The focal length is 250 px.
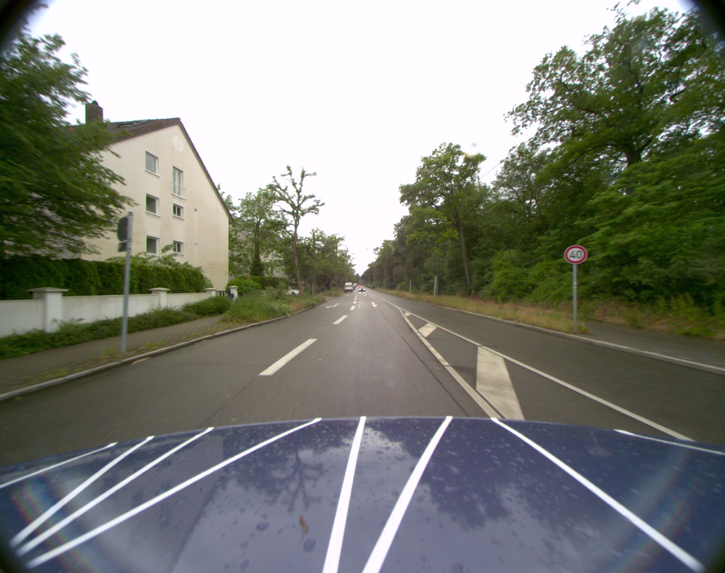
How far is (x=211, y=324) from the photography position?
10.8m

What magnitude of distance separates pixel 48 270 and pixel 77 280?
85 cm

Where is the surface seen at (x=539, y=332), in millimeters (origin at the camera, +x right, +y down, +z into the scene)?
(6168, 1498, 8929)

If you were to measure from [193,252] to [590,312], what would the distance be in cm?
2553

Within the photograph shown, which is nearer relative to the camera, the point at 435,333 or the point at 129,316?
the point at 435,333

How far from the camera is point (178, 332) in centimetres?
906

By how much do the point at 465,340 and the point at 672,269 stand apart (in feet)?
29.3

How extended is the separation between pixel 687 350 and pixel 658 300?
570 cm

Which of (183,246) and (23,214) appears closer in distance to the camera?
(23,214)

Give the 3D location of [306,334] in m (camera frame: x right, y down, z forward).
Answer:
(-1.96, 1.56, 8.74)

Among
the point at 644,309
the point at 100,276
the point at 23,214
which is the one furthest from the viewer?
the point at 644,309

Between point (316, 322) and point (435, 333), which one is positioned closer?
point (435, 333)

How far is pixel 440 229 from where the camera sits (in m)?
33.2

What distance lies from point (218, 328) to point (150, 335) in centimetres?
201

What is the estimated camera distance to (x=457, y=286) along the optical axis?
33203mm

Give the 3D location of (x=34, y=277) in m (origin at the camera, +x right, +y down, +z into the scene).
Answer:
(-8.84, -0.30, 6.83)

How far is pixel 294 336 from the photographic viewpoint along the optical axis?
28.2ft

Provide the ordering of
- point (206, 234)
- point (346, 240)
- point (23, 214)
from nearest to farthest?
point (23, 214), point (206, 234), point (346, 240)

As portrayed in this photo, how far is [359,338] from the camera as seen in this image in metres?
8.01

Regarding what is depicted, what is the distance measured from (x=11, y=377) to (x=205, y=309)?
8000 millimetres

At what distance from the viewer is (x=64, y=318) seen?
7.28 m

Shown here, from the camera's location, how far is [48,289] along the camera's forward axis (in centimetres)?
710

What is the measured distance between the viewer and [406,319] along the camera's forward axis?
12.2m
